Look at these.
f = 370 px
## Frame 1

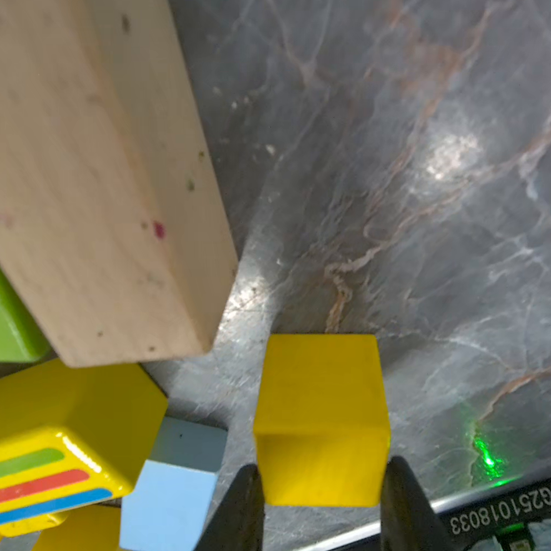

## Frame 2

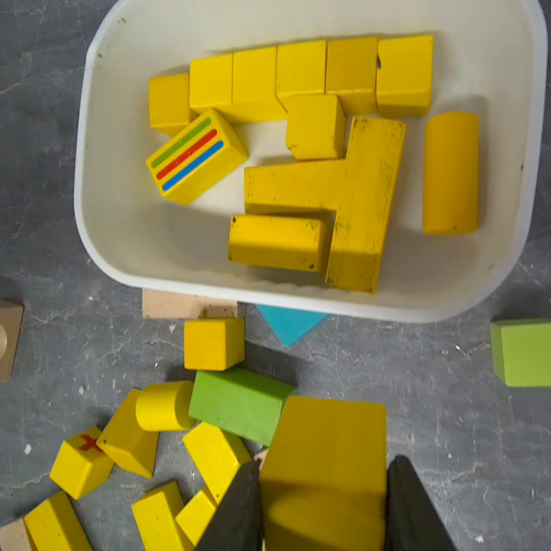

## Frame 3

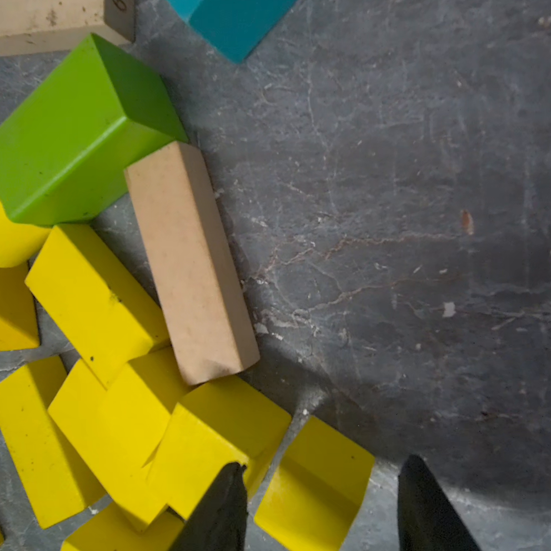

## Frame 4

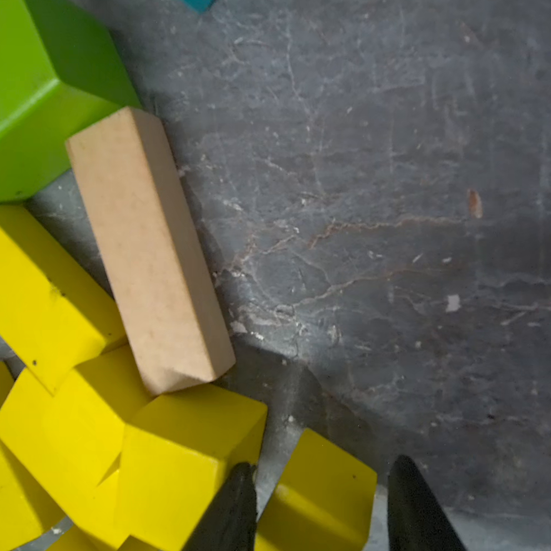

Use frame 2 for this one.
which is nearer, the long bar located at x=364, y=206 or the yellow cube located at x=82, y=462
The long bar
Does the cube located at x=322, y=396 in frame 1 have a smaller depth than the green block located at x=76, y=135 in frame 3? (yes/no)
Yes
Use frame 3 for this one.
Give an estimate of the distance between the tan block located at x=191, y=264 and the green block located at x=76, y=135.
5.1 cm
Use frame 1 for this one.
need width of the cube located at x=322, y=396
3.1 cm
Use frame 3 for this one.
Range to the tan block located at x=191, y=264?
12.6 cm
